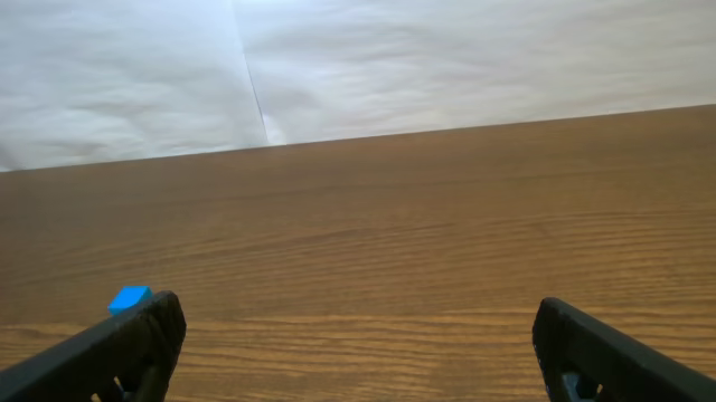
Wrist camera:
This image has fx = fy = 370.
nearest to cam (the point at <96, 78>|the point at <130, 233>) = the point at <130, 233>
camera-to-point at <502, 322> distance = 29.2 cm
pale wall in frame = yes
